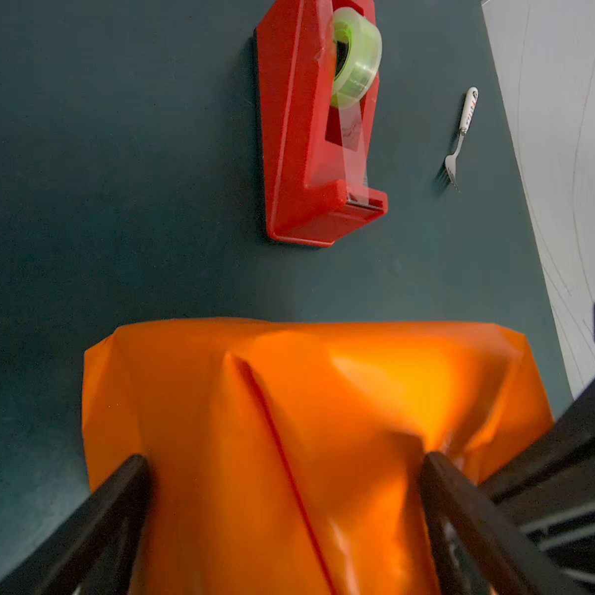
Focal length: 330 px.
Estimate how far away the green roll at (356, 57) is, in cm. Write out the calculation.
True span ≈ 2.5 cm
Edges: (337, 57), (380, 58)
Span in pixels = √((380 − 337)² + (58 − 57)²) = 43 px
Depth = focal length × true span ÷ span in pixels = 330 × 2.5 ÷ 43 = 19.2 cm
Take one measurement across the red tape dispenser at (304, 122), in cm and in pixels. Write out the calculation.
True span ≈ 7.5 cm
Edges: (261, 124), (373, 120)
Span in pixels = √((373 − 261)² + (124 − 120)²) = 112 px
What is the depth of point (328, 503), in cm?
7.7
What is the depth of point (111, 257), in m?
0.174
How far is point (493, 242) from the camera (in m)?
0.449
